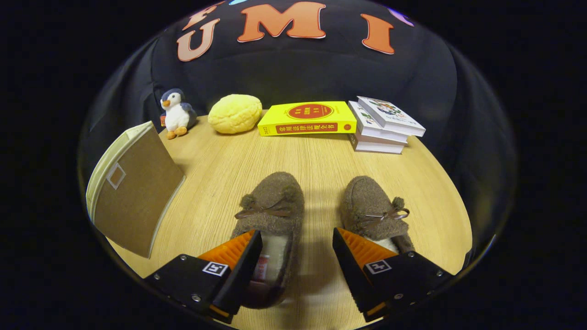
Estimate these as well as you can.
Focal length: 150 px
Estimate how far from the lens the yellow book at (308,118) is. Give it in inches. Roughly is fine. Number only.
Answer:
15
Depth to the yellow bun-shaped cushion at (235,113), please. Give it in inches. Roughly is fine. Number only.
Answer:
14
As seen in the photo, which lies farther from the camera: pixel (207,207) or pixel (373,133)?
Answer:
pixel (373,133)
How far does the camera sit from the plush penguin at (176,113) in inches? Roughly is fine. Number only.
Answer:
15
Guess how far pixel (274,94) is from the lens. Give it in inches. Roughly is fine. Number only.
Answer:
22
